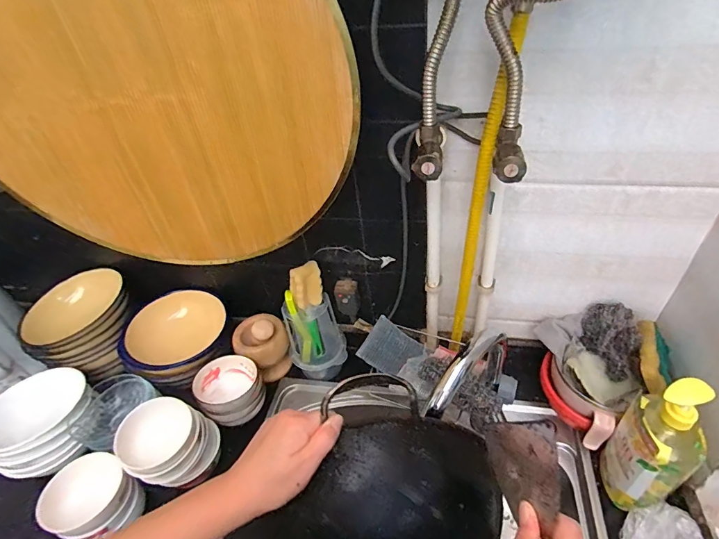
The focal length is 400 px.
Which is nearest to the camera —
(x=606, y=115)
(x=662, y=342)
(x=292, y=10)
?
(x=292, y=10)

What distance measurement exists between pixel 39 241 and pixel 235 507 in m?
0.908

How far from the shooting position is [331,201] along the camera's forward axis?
0.548 m

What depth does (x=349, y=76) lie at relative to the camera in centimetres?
44.3

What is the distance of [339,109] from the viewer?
18.23 inches

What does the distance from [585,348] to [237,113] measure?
2.137 feet

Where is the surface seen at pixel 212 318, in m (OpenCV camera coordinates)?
(-0.301, 0.101, 0.854)

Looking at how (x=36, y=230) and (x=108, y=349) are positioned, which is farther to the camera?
(x=36, y=230)

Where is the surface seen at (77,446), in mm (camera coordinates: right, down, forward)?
(-478, 302, 718)

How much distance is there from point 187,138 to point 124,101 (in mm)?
71

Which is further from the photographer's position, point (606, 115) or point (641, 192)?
point (641, 192)

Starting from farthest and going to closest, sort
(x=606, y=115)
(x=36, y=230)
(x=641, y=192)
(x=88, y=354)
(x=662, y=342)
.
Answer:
(x=36, y=230), (x=88, y=354), (x=662, y=342), (x=641, y=192), (x=606, y=115)

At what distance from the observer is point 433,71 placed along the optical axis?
0.419m

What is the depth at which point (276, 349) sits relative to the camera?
800mm

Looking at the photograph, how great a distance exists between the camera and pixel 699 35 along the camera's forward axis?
0.411m

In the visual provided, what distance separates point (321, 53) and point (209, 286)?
23.25 inches

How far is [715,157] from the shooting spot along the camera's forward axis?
0.487 meters

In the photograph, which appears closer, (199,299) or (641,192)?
(641,192)

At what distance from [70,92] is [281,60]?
23.8cm

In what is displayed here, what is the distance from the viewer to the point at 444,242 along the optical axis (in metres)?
0.670

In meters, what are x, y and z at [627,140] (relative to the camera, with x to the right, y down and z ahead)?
(0.349, -0.167, 0.499)

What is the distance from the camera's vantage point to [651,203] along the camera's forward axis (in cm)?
54.6

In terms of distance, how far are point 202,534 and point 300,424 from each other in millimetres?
109
